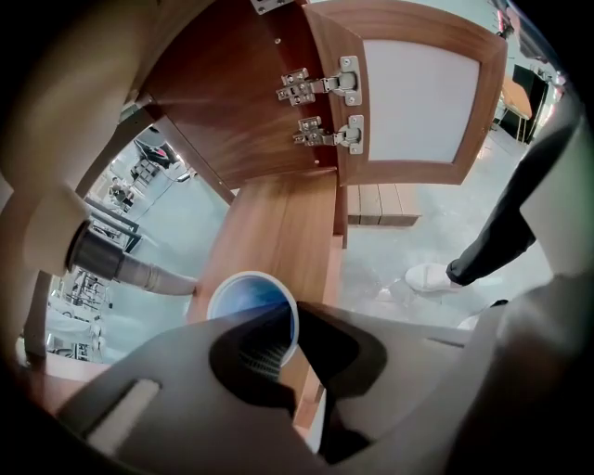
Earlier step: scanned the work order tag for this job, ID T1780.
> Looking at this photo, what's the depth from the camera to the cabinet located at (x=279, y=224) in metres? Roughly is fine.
0.22 m
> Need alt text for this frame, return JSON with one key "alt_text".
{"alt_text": "Wrist camera view of a dark gripper at a white-rimmed cup, with an open wooden cabinet door behind it"}
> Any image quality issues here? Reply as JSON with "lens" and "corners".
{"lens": "wide-angle with strong curved distortion", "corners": "dark vignetting"}
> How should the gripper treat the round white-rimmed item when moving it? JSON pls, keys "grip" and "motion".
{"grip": "light, just enough to hold it without squashing the wall", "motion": "slow and upright, clear of the wooden edges"}
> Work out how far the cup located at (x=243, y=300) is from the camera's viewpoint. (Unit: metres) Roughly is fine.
0.12 m
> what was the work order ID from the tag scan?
T1780
